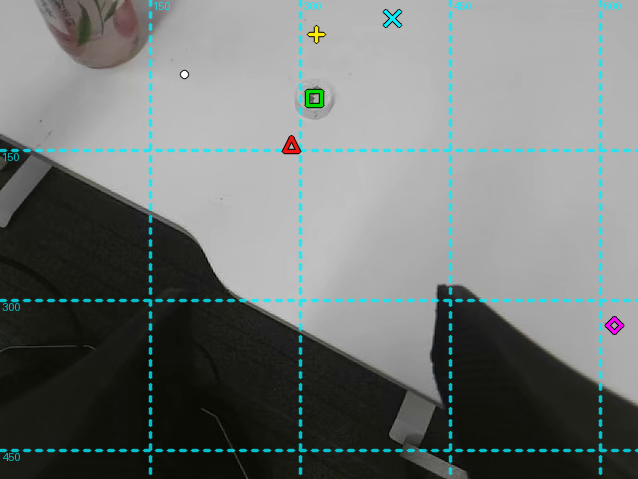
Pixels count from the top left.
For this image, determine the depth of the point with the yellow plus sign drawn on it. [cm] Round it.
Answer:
41 centimeters from the camera.
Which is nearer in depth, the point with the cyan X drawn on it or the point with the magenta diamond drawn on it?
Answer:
The point with the magenta diamond drawn on it, I think.
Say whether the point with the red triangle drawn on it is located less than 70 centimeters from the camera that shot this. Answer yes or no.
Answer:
Yes.
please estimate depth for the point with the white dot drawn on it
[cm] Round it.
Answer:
I'd estimate 39 centimeters.
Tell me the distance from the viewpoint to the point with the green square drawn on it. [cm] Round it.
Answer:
Maybe 38 centimeters.
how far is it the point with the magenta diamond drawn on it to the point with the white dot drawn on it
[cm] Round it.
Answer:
Looks like 37 centimeters.
